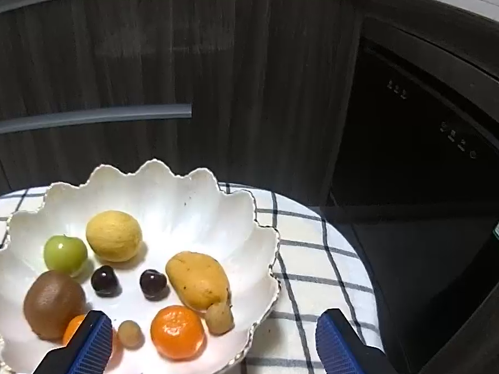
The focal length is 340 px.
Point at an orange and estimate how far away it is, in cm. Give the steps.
Pixel: (175, 330)
Edge pixels: (169, 306), (185, 360)
Apparent span = sqrt((185 - 169)^2 + (360 - 306)^2) = 56 px
Real span ≈ 4.7 cm
Distance from the camera = focal length * real span / apparent span = 340 * 4.7 / 56 = 28.5 cm
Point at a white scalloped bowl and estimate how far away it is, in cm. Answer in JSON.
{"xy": [181, 212], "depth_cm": 40.1}
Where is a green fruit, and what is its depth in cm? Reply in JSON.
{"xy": [64, 255], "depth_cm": 32.2}
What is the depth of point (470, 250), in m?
0.399
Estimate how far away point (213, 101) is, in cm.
82.5
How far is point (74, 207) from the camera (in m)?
0.382
